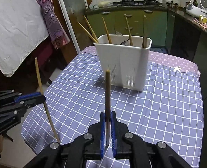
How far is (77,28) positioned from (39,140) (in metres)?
1.39

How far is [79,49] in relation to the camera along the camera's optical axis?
4.417 ft

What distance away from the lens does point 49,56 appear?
4.437ft

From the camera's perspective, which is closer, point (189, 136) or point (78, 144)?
point (78, 144)

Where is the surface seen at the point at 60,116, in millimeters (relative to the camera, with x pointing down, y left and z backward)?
(103, 142, -321)

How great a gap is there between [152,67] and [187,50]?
89.6 centimetres

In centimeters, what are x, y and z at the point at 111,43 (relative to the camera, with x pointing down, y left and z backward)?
(-11.9, -2.3, -29.9)

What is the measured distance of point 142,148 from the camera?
0.06 m

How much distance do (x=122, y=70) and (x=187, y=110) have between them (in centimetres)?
23.5

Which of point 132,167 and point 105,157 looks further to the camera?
point 105,157

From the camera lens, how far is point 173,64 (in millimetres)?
381

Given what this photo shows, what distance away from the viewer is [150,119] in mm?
258

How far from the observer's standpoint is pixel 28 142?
0.26 meters

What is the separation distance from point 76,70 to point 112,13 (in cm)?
139.2

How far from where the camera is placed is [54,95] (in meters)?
0.39

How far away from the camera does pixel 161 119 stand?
0.817 feet

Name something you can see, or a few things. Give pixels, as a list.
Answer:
- dark chopstick [107,88]

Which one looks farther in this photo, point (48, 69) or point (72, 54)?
point (48, 69)
